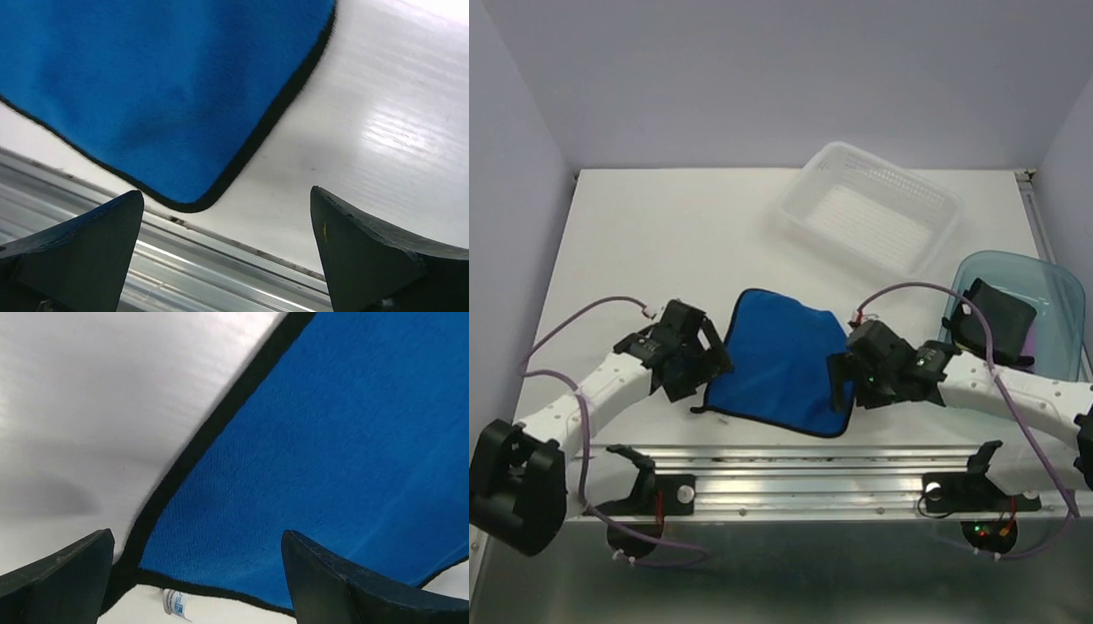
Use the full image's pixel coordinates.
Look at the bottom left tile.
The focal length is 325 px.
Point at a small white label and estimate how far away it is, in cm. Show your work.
Pixel: (177, 603)
Opposite edges: (164, 608), (184, 603)
Size in the image = √((184 - 164)² + (608 - 603)²) = 21 px
Physical size ≈ 1.4 cm
Distance = focal length × physical size / size in the image = 325 × 1.4 / 21 = 21.7 cm
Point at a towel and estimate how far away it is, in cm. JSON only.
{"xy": [315, 439], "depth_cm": 18.0}
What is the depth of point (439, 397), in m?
0.19
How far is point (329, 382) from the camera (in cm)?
16.5
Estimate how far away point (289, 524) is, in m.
0.21
